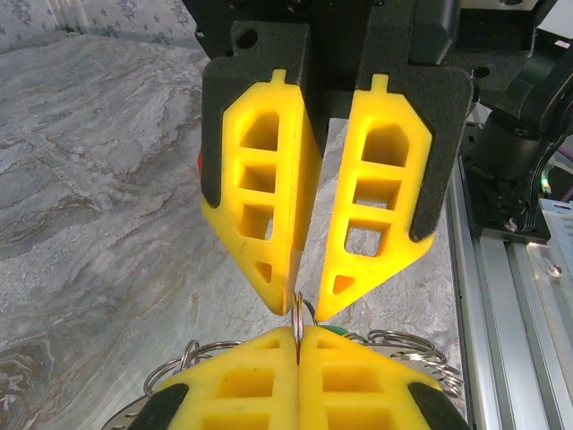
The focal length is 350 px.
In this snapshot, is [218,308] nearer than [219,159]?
No

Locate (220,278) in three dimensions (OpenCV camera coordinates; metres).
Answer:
(-0.057, 0.050, 0.283)

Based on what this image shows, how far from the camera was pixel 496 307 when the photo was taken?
10.86 inches

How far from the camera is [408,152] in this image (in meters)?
0.082

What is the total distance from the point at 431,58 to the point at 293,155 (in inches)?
1.50

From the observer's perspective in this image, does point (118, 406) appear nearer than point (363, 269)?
No

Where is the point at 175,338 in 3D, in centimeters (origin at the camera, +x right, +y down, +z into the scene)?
(-8.1, 8.6, 24.7)

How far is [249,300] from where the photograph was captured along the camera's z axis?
0.887 ft

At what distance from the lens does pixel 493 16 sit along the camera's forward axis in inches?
3.66

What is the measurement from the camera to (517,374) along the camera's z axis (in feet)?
0.785

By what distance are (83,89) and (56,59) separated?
12.9cm

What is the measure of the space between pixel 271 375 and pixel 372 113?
6.1 cm

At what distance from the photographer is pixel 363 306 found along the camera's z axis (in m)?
0.270

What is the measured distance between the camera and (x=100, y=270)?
11.13 inches

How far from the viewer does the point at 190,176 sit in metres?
0.370

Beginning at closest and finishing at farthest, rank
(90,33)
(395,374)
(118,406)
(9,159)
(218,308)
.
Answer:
(395,374), (118,406), (218,308), (9,159), (90,33)

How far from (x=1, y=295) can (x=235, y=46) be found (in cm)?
28.9

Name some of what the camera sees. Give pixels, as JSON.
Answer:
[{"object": "green key tag", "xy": [338, 331]}, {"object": "thin wire split ring", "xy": [297, 315]}]
